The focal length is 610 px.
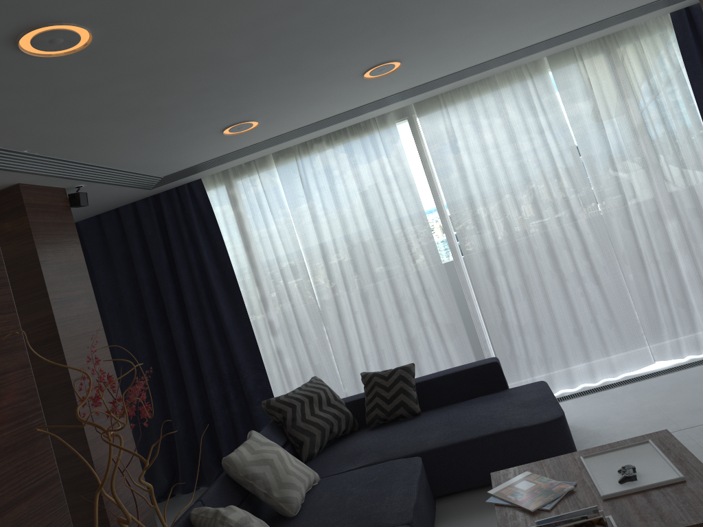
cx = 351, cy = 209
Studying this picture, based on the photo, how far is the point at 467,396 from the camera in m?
4.29

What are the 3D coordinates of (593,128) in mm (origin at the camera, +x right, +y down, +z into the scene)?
(1912, -638, 4792)

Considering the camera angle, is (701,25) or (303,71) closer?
(303,71)

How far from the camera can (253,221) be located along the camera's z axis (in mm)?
5297

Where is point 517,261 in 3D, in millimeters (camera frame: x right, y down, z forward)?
(1318, 409, 4802)

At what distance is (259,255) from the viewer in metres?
5.30

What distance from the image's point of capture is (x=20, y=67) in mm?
2338

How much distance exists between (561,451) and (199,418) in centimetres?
310

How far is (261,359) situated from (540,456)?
101 inches

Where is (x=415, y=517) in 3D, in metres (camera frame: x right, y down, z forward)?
(0.29, 1.42, 2.79)

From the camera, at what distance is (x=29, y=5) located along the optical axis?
1951mm

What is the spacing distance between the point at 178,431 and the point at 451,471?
272cm

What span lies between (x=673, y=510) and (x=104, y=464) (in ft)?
10.3

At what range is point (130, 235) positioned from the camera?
5.36 m

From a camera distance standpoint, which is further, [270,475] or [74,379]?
[74,379]

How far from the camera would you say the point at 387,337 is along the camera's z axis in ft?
16.6

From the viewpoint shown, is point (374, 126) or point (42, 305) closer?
point (42, 305)

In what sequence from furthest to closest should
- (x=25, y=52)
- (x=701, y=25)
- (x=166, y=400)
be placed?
1. (x=166, y=400)
2. (x=701, y=25)
3. (x=25, y=52)

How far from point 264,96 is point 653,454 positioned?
267 centimetres

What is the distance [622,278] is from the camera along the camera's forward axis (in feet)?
15.4

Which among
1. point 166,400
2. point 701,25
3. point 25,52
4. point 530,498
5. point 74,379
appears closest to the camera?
point 25,52

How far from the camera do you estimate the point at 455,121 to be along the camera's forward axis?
4984 mm

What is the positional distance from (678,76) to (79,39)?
14.1 feet
